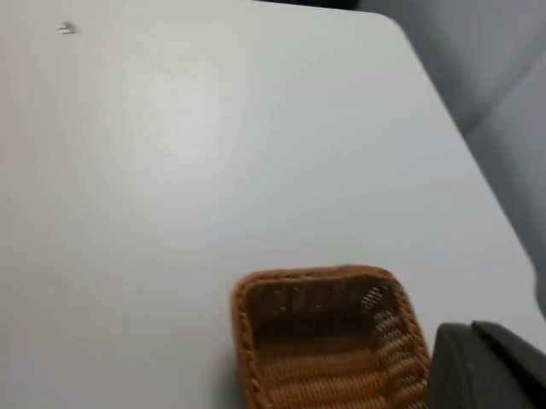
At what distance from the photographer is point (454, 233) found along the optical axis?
694 millimetres

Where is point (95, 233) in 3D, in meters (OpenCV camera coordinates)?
(-0.177, 0.014, 0.523)

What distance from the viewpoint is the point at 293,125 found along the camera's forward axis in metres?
0.689

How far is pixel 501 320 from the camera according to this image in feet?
2.128

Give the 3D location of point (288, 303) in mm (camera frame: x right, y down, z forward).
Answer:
(17, 85, 520)

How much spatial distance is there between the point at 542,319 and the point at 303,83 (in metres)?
0.444

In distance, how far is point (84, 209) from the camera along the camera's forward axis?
53.2cm

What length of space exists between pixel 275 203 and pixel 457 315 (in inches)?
10.16

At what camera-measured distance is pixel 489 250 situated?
701 mm

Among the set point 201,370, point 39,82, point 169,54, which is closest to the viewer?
point 201,370

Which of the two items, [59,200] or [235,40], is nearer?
[59,200]

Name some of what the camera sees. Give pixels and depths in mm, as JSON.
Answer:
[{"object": "basket", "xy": [307, 274], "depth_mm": 510}]

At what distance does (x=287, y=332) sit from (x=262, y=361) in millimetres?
43

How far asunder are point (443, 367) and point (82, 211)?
0.478 meters

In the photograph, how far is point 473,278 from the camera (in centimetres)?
66.7

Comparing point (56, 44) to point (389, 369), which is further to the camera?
point (56, 44)

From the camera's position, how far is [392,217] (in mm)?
670

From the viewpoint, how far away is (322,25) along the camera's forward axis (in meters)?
0.813
